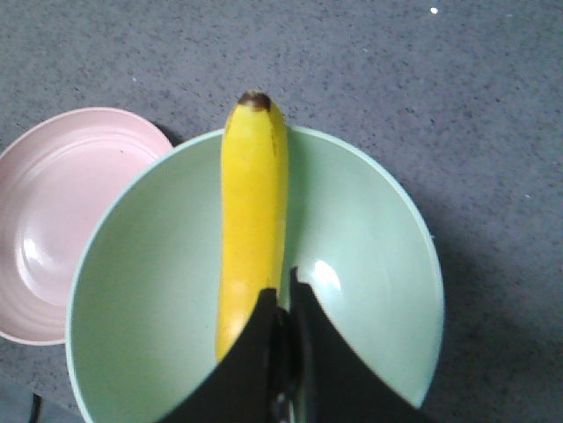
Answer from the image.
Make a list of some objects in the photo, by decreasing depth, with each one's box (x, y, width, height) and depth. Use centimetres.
pink plate: [0, 108, 172, 237], 38.6 cm
light green bowl: [67, 127, 376, 296], 27.7 cm
yellow banana: [216, 90, 73, 270], 22.6 cm

